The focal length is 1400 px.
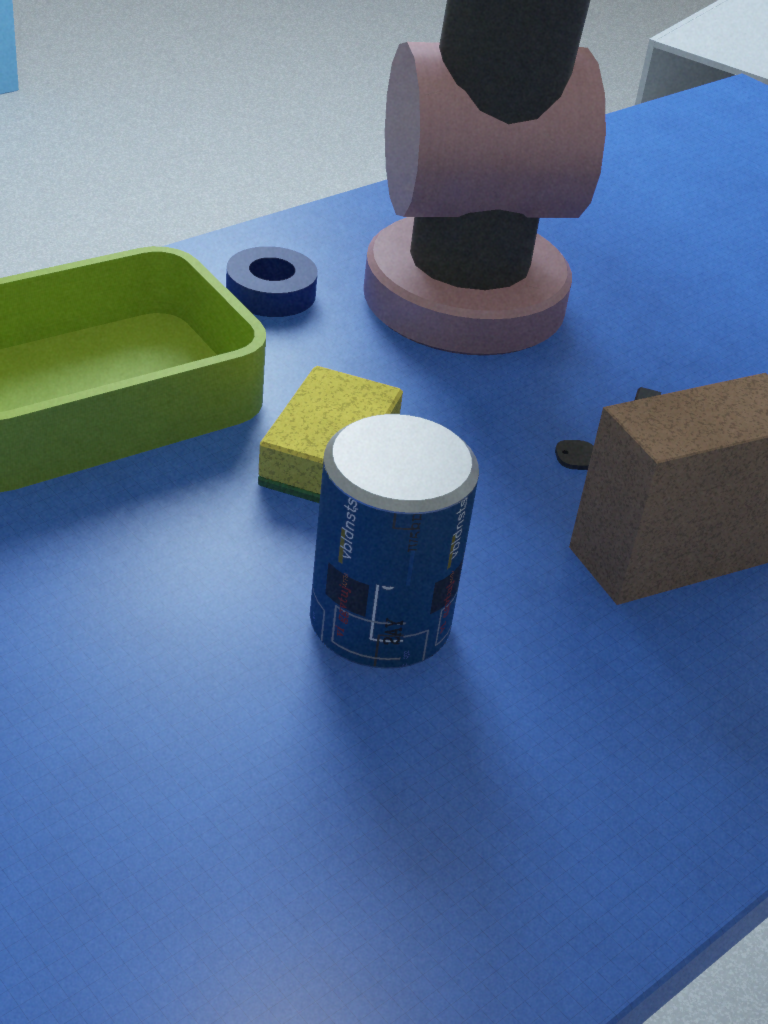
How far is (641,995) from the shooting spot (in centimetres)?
57.5

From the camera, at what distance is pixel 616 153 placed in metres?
1.201

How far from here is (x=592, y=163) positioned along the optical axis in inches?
34.29

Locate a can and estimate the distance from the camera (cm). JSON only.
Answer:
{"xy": [391, 539], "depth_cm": 64.3}

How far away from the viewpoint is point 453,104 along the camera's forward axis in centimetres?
84.4

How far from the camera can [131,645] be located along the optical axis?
2.290 ft

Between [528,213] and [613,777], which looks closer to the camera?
[613,777]

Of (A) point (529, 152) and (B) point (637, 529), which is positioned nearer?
(B) point (637, 529)

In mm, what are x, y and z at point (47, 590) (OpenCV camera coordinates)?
(-174, 41, 722)

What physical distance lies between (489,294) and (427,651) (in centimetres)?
31.6

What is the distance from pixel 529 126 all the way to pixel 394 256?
5.65 inches

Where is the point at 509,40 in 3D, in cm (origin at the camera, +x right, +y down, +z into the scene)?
(7.3, -27.4, 81.1)

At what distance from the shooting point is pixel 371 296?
952 millimetres

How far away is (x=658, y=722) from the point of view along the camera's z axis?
693 millimetres

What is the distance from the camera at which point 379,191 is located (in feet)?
3.617

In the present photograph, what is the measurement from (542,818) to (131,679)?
209mm

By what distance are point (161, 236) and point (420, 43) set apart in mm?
1797

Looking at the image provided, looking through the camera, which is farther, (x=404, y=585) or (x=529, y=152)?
(x=529, y=152)

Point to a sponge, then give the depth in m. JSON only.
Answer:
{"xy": [315, 426], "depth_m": 0.801}
